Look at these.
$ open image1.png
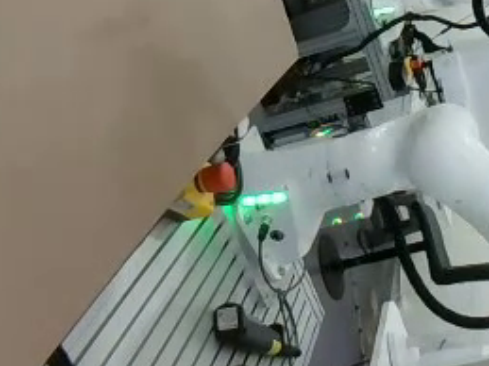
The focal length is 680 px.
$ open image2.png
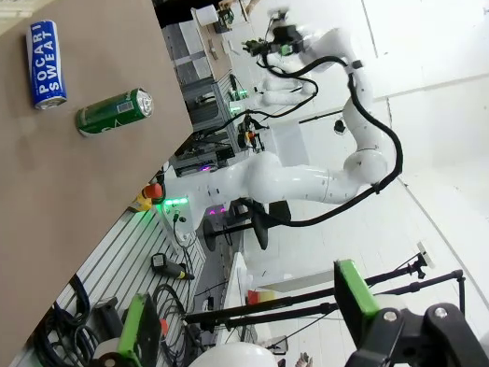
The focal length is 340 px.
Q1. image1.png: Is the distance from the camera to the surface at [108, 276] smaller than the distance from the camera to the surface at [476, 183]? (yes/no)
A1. Yes

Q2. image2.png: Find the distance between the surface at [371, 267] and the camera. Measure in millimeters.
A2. 3246 mm

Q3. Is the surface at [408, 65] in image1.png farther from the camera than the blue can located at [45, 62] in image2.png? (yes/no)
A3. Yes

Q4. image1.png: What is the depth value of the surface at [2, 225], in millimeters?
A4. 465 mm

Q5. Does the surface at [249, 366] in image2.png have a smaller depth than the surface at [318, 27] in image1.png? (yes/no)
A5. Yes

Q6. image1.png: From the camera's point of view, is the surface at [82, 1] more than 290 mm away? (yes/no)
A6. Yes

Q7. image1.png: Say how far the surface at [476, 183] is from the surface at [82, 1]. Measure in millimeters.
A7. 631 mm

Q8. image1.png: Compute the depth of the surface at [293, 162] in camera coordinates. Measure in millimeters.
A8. 1086 mm

